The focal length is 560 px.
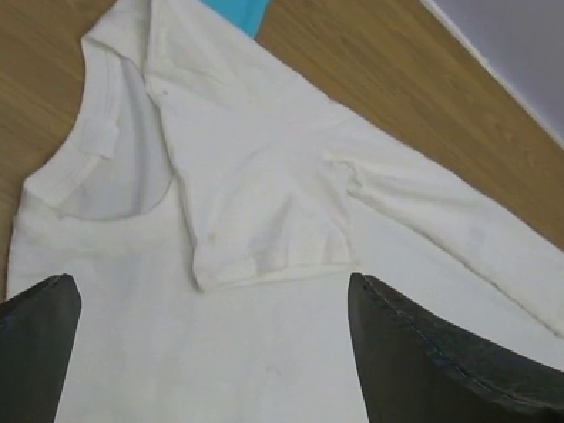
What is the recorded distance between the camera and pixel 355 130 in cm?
58.7

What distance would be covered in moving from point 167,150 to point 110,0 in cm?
13.6

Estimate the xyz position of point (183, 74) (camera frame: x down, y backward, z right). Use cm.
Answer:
(-11.9, -48.5, -8.7)

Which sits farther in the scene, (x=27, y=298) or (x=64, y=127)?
(x=64, y=127)

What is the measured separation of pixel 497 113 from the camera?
2.475 feet

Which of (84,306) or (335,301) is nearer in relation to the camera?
(84,306)

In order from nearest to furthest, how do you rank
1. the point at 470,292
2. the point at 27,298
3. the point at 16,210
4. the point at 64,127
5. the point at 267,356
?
1. the point at 27,298
2. the point at 16,210
3. the point at 64,127
4. the point at 267,356
5. the point at 470,292

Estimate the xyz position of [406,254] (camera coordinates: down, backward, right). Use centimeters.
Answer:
(4.5, -59.9, 13.0)

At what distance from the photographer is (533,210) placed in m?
0.758

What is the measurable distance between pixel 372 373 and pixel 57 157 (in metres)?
0.346

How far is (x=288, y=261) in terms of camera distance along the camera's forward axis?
0.503 m

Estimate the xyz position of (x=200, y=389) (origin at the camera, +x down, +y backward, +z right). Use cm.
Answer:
(14.2, -43.7, -6.6)

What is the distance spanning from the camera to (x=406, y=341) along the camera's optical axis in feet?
0.340

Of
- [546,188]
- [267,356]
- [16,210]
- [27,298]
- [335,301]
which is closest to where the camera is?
[27,298]

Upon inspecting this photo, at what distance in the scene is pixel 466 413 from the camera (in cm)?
7.8

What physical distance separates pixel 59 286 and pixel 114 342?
29.4 centimetres

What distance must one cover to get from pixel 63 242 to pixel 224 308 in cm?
14.3

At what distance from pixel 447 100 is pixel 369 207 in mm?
208

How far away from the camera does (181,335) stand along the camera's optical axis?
1.432 ft

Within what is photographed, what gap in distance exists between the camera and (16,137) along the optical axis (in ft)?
1.294

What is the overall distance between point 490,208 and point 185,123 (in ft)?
1.321

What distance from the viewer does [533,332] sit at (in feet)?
2.297

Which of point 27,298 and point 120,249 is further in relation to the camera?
point 120,249
